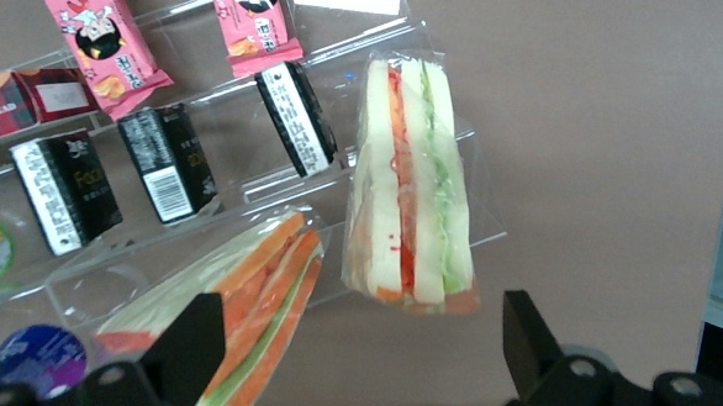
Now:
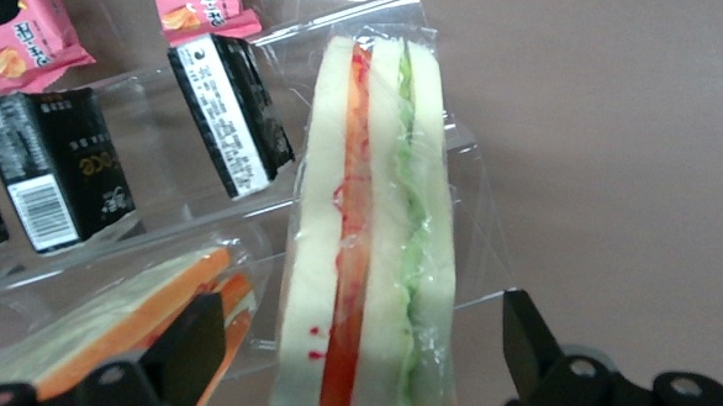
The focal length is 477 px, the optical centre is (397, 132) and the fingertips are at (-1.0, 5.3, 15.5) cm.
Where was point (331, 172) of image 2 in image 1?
[386, 149]
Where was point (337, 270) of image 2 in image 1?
[399, 205]
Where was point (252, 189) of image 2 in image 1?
[316, 170]
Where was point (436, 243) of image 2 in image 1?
[455, 189]
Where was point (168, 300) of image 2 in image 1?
[273, 244]
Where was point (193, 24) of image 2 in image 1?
[252, 51]
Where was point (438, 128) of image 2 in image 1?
[450, 120]
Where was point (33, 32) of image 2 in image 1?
[131, 63]
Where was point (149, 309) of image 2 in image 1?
[264, 248]
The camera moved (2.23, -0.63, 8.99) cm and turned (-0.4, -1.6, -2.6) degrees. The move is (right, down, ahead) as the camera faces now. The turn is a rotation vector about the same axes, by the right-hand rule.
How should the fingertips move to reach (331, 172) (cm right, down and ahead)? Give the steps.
Match in image 1: (386, 149)
Lens distortion: small
Without the rotation = (386, 149) rotated by (0.4, 1.6, 2.6) degrees = (399, 145)
Parallax in x = 399 - 331 = 68 px
Pixels from centre = 399 - 397 = 2 px
Depth = (focal length * move right - pixels from centre * move ahead) / parallax = (477 * 2.23 - 2 * 8.99) / 68 = (1063.71 - 17.98) / 68 = 1045.73 / 68 = 15.4 cm
Right of the camera = (x - centre x) * depth / focal length = (331 - 397) * 15.4 / 477 = -2.1 cm
Down from the camera = (y - centre y) * depth / focal length = (172 - 132) * 15.4 / 477 = 1.3 cm
Offset = (right, down, depth) - fingertips = (-2.1, 1.3, 15.4) - (-1.0, 5.3, 15.5) = (-1.1, -4.0, -0.1) cm
Is that point where the fingertips would close? no
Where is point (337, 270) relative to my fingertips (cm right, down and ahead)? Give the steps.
Match in image 1: (399, 205)
Lens distortion: small
Without the rotation = (399, 205) rotated by (0.4, 1.6, 2.6) degrees = (409, 202)
Parallax in x = 409 - 337 = 72 px
Pixels from centre = 409 - 397 = 12 px
Depth = (focal length * move right - pixels from centre * move ahead) / parallax = (477 * 2.23 - 12 * 8.99) / 72 = (1063.71 - 107.88) / 72 = 955.83 / 72 = 13.3 cm
Right of the camera = (x - centre x) * depth / focal length = (337 - 397) * 13.3 / 477 = -1.7 cm
Down from the camera = (y - centre y) * depth / focal length = (270 - 132) * 13.3 / 477 = 3.8 cm
Offset = (right, down, depth) - fingertips = (-1.7, 3.8, 13.3) - (-1.0, 5.3, 15.5) = (-0.7, -1.5, -2.2) cm
Is that point where the fingertips would close? maybe
